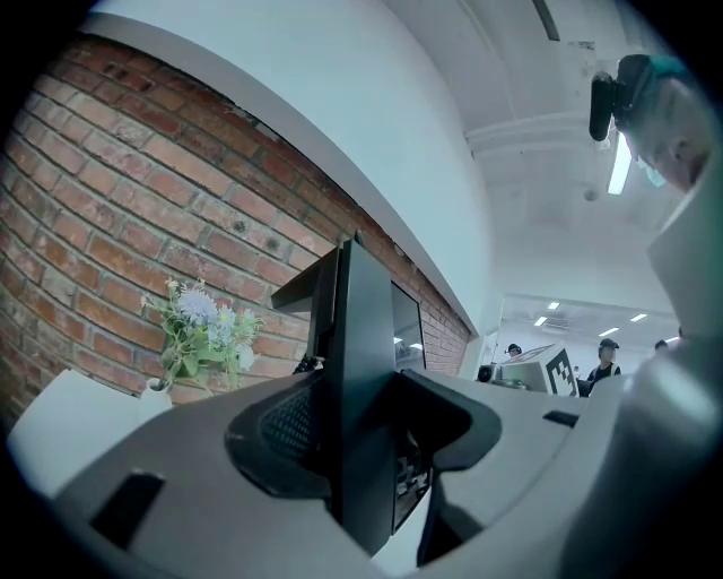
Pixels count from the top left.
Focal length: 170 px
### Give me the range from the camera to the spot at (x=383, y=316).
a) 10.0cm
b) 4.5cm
a)

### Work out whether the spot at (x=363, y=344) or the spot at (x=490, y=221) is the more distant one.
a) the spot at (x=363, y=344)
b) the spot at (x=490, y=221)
b)

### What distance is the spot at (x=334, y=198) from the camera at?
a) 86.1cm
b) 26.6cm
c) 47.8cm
c)

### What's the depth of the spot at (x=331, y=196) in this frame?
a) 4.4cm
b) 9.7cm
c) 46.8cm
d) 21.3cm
c)

